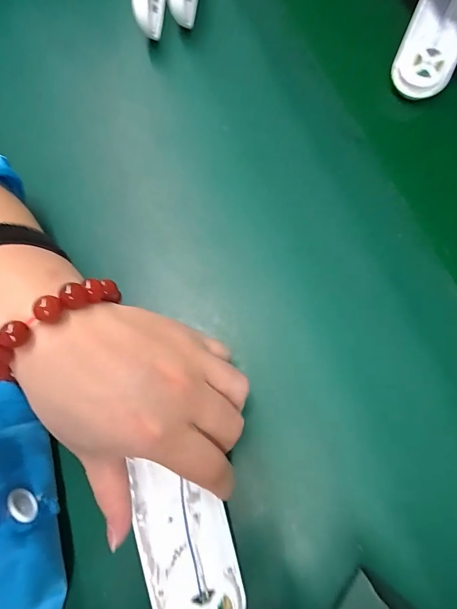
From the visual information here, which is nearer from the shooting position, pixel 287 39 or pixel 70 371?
pixel 70 371

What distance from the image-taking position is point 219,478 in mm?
183

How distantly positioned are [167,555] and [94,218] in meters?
0.461

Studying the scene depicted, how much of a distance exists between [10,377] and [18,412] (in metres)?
0.050

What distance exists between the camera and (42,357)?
0.174 metres

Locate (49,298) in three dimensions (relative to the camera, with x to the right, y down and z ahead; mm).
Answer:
(-90, -3, 173)

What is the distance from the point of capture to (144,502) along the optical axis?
21.3 cm

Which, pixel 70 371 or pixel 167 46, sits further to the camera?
pixel 167 46

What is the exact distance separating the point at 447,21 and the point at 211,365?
1.305 ft

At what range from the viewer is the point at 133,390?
0.559ft

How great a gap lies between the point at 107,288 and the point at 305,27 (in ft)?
1.250

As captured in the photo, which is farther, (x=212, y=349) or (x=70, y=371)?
(x=212, y=349)

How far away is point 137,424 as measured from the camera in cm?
16.6

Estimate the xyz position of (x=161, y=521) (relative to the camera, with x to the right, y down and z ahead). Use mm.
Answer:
(-42, 136, 217)

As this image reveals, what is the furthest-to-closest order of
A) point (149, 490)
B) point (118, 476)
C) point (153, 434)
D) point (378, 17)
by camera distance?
point (378, 17), point (149, 490), point (118, 476), point (153, 434)

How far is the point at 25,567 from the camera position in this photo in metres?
0.187

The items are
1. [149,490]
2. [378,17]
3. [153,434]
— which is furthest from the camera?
[378,17]

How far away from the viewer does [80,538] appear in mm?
236

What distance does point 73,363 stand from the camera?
0.172m

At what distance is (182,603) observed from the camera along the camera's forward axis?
198mm

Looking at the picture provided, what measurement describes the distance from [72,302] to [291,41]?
15.47 inches

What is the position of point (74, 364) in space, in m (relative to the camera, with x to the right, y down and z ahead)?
(-0.077, 0.030, 0.172)

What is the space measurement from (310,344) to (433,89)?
34.9cm
